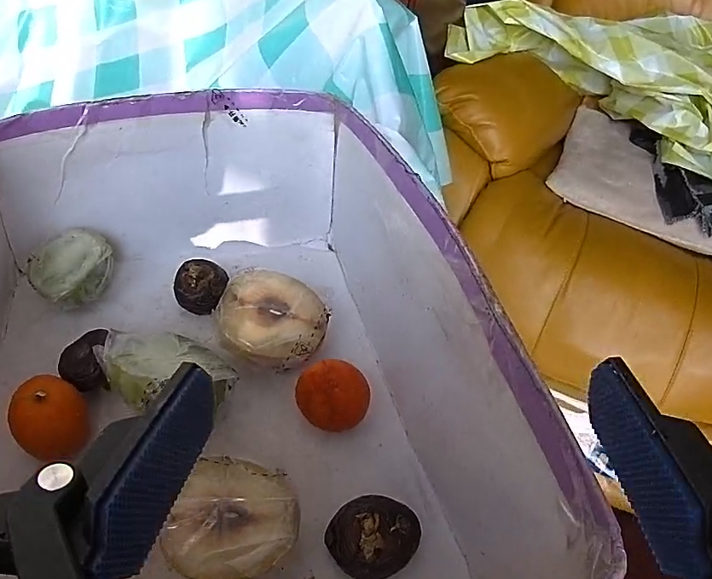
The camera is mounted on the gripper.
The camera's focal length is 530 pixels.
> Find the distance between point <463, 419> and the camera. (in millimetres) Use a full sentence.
The camera sees point <463, 419> at a depth of 212 mm.
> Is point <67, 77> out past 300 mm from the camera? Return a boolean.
true
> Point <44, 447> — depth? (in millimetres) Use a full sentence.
The depth of point <44, 447> is 217 mm.
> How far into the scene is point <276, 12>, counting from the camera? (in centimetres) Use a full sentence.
The camera is separated from point <276, 12> by 45.5 cm.
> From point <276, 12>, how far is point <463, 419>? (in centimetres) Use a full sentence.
The estimated distance from point <463, 419> to point <276, 12> is 42.1 cm.
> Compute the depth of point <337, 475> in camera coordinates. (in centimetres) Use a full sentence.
Measured from the camera, point <337, 475> is 25.4 cm away.
